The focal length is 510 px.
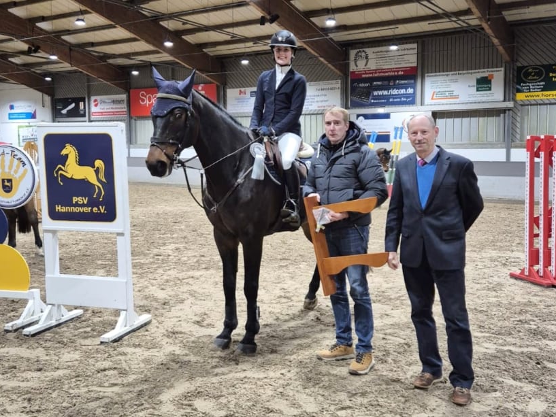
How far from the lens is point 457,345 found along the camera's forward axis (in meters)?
2.74

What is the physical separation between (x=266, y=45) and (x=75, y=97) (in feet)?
37.7

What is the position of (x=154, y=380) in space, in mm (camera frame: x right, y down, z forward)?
(-765, 1064, 3112)

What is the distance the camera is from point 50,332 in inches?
158

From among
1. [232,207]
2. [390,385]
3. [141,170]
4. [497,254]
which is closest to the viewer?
[390,385]

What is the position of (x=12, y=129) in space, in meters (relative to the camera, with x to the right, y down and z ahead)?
(-13.46, -4.00, 25.47)

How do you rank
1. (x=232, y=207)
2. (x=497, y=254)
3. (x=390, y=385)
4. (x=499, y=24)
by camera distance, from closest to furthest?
1. (x=390, y=385)
2. (x=232, y=207)
3. (x=497, y=254)
4. (x=499, y=24)

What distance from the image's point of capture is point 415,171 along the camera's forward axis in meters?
2.81

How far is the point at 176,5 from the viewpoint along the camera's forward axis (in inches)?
584

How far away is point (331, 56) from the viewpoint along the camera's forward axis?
663 inches

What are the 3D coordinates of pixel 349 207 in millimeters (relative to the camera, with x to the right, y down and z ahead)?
(421, -4, 2984)

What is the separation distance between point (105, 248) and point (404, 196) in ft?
19.1

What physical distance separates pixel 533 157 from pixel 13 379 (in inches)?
207

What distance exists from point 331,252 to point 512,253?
4796 mm

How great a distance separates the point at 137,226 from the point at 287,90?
6.42m

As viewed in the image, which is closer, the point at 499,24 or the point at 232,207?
the point at 232,207

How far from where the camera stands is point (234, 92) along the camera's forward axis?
65.5ft

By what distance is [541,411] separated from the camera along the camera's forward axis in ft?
8.77

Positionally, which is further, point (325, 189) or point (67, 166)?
point (67, 166)

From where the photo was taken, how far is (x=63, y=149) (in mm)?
3954

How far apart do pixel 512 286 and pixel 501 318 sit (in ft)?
4.04

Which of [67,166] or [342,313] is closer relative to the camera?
[342,313]

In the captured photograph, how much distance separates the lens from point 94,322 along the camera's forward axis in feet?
14.0
